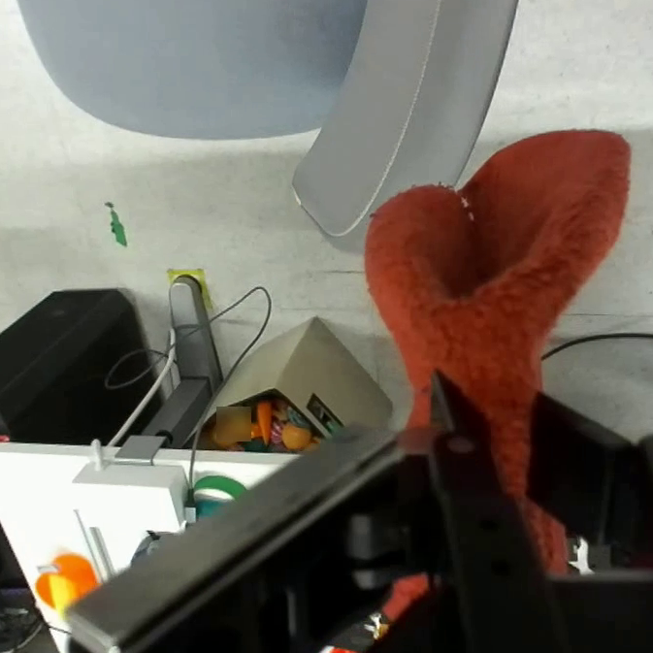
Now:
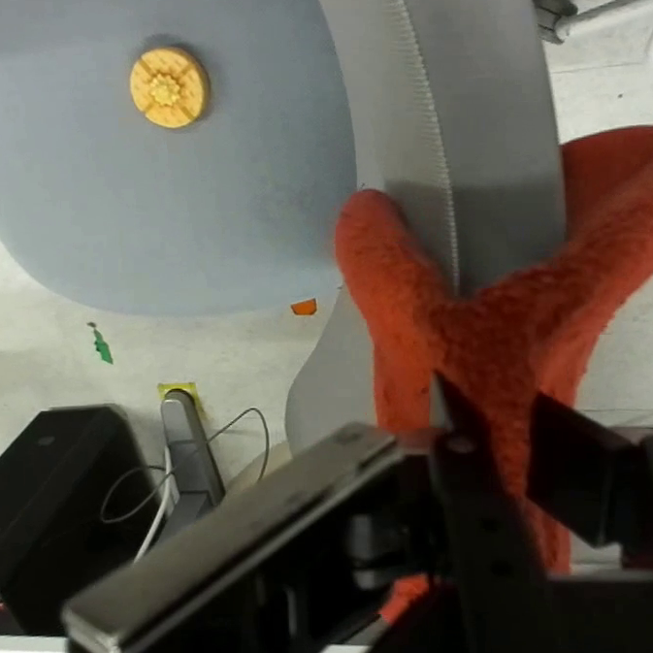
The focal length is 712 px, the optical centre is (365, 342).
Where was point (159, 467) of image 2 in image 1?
[162, 353]
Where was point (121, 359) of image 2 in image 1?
[135, 242]
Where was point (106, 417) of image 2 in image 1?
[113, 301]
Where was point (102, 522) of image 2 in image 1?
[106, 388]
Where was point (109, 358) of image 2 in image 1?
[123, 240]
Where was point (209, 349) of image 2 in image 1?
[219, 235]
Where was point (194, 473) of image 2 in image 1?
[196, 359]
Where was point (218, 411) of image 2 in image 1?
[224, 300]
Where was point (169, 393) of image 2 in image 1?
[178, 278]
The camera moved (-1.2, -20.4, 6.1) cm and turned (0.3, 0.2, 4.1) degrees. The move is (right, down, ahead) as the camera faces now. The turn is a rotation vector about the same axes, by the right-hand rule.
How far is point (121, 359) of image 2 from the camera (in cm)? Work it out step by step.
Match in image 1: (135, 242)
Lens distortion: small
Corrected for the turn = (135, 242) rotated by (-0.3, -0.2, -4.1) degrees = (126, 262)
Parallax in y = 262 - 359 = -97 px
Pixels from centre = 262 - 342 = -80 px
Depth = (focal length * move down - pixels from centre * move ahead) / parallax = (712 * (-20.4) - (-80) * 6.1) / (-97) = (-14524.8 - (-488)) / (-97) = -14036.8 / (-97) = 144.7 cm
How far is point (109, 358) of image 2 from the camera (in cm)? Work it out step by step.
Match in image 1: (123, 240)
Lens distortion: small
Corrected for the turn = (123, 240) rotated by (-0.3, -0.2, -4.1) degrees = (114, 261)
Parallax in y = 261 - 358 = -97 px
Pixels from centre = 261 - 342 = -81 px
Depth = (focal length * move down - pixels from centre * move ahead) / parallax = (712 * (-20.4) - (-81) * 6.1) / (-97) = (-14524.8 - (-494.1)) / (-97) = -14030.7 / (-97) = 144.6 cm
